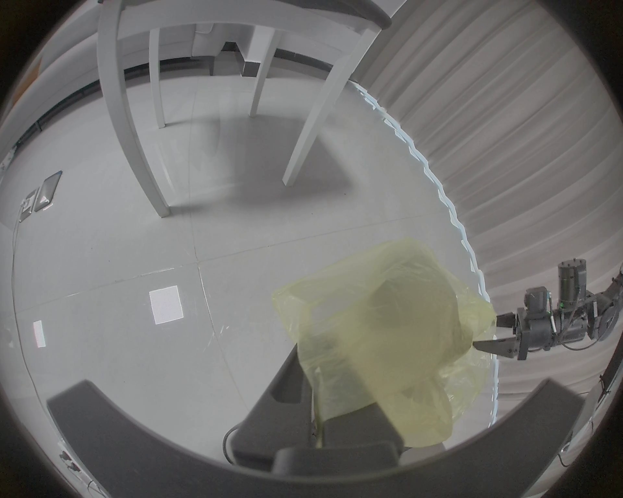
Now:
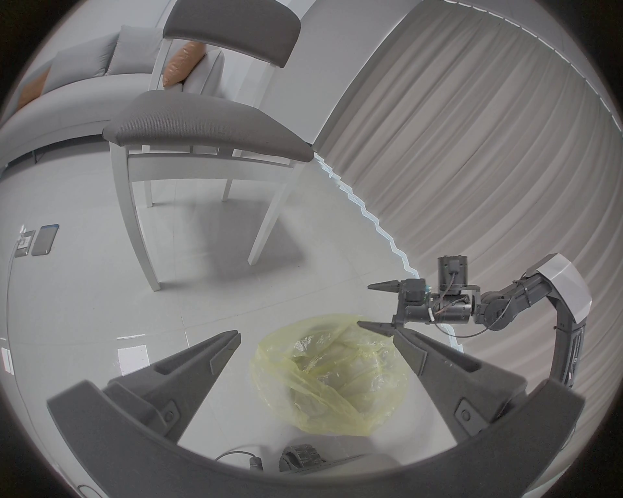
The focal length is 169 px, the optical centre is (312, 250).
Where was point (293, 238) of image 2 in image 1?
[337, 162]
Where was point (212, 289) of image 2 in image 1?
[236, 212]
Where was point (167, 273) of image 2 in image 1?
[179, 194]
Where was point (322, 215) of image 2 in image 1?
[368, 143]
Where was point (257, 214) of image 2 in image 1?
[293, 132]
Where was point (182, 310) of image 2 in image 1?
[195, 240]
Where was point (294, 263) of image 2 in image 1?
[339, 189]
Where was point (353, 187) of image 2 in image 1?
[400, 122]
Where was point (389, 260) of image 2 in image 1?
[439, 208]
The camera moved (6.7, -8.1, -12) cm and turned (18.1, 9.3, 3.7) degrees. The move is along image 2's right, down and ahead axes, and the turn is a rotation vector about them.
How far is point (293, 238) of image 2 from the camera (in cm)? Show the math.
Same point in image 1: (337, 162)
Lens distortion: too large to triangulate
Depth ≈ 81.6 cm
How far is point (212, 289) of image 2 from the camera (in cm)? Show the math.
Same point in image 1: (236, 212)
Lens distortion: too large to triangulate
Depth ≈ 47.5 cm
